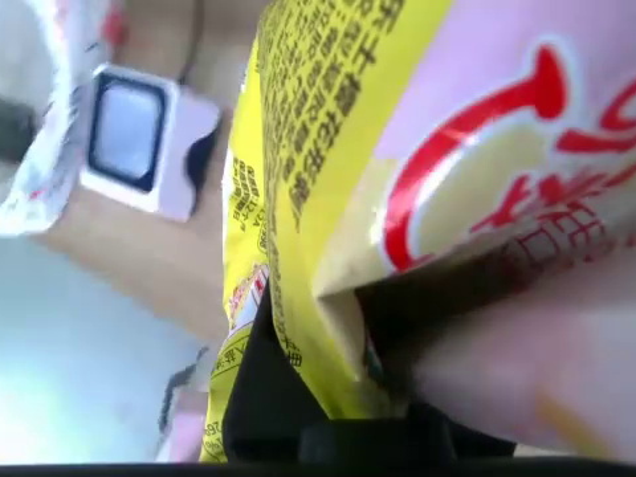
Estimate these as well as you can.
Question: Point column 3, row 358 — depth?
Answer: 149.4 cm

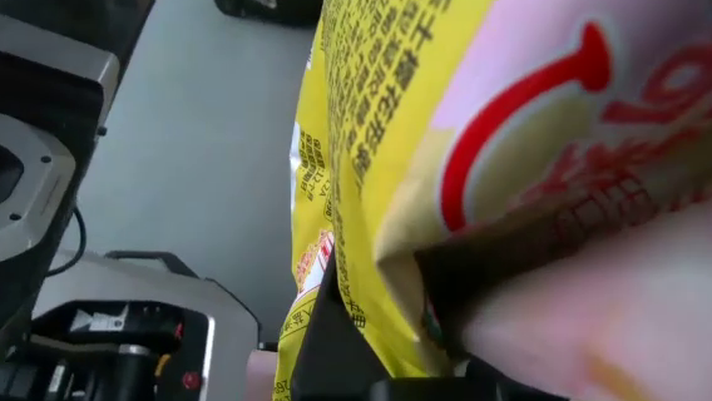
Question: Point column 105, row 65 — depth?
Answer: 42.1 cm

